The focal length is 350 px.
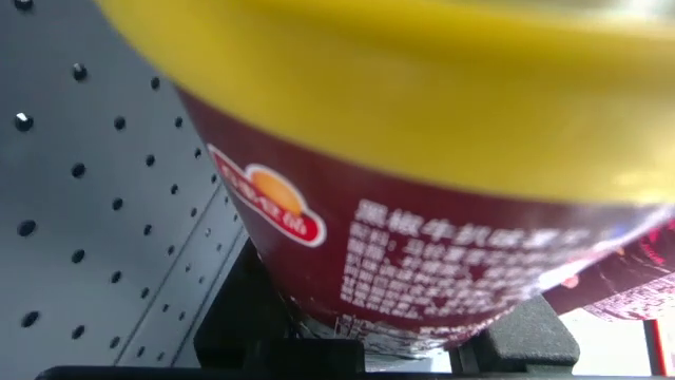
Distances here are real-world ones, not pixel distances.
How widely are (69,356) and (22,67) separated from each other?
11.3cm

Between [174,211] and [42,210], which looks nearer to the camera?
[42,210]

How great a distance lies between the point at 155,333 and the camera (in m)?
0.19

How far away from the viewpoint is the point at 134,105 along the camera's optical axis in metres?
0.14

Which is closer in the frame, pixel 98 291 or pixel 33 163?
pixel 33 163

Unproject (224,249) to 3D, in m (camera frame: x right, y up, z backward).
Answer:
(-0.081, -0.039, -0.246)

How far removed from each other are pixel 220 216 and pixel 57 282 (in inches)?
4.21

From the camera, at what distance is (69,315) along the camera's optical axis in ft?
0.45

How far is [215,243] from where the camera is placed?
0.23m

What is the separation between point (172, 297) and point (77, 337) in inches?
2.26

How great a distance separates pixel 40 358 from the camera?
130 millimetres

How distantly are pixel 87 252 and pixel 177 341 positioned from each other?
0.341ft

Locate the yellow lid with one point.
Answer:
(423,95)

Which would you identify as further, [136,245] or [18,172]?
[136,245]

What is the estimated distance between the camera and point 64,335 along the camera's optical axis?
0.450 feet

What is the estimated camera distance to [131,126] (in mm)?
142

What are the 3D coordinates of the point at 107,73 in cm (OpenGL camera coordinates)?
(-8.5, 4.4, -12.7)

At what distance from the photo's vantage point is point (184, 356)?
225 millimetres
